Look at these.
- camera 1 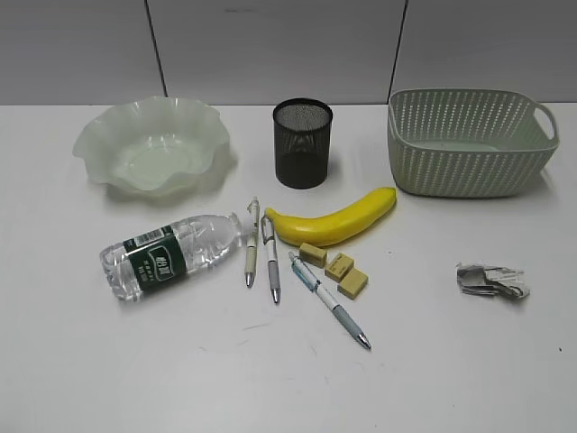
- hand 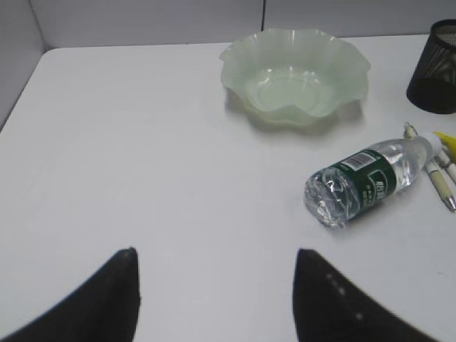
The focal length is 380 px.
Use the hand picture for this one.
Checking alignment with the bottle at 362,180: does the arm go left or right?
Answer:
Right.
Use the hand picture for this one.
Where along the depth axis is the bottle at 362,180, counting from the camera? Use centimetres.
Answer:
39.4cm.
